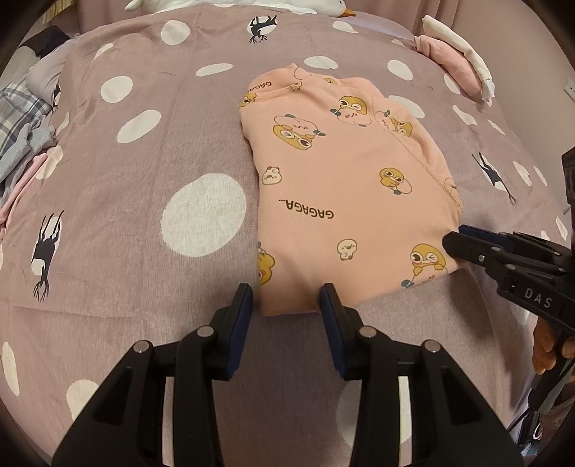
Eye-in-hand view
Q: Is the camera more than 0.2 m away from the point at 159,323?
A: No.
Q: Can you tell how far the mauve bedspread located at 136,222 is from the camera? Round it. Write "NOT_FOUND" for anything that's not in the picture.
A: About 0.13 m.
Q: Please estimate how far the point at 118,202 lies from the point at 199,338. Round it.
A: About 0.15 m.
